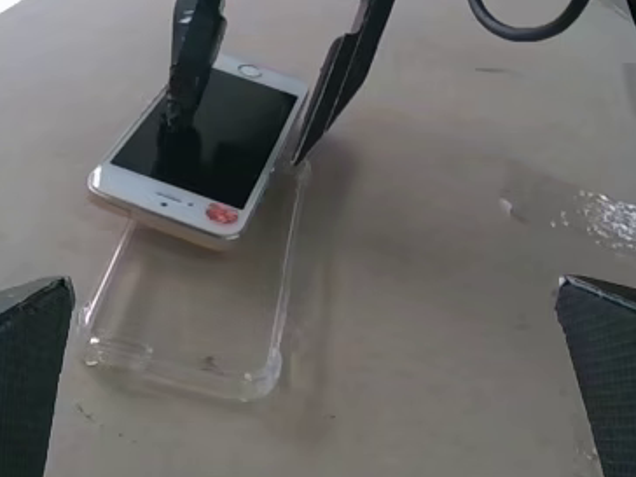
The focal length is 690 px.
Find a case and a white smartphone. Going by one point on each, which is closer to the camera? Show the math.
Case: pixel (184, 318), depth ≈ 21.6 cm
White smartphone: pixel (194, 180), depth ≈ 25.1 cm
Compare the depths: 21.6 < 25.1
Closer: case
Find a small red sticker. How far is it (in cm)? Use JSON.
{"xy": [219, 214], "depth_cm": 24.0}
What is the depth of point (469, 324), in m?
0.238
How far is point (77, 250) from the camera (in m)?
0.228
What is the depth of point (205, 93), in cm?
29.4
